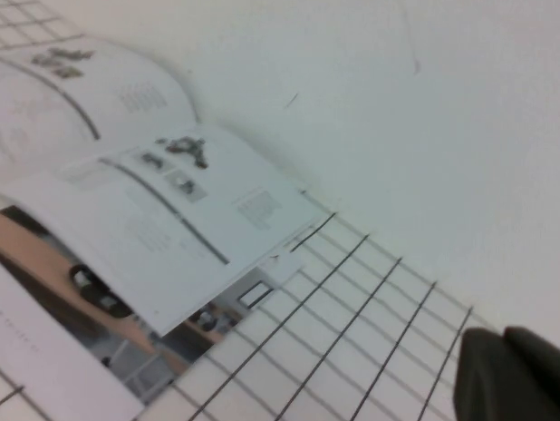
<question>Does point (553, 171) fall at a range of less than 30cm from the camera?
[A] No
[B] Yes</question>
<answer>[A]</answer>
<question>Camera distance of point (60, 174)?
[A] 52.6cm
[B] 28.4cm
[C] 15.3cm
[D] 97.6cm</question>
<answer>[A]</answer>
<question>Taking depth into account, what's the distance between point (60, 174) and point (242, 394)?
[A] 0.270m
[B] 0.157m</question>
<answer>[A]</answer>
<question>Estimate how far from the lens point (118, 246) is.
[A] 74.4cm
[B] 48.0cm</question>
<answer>[B]</answer>
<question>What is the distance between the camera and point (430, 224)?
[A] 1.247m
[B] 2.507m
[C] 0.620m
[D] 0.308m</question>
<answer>[C]</answer>
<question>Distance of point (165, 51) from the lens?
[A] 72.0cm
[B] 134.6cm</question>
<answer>[A]</answer>
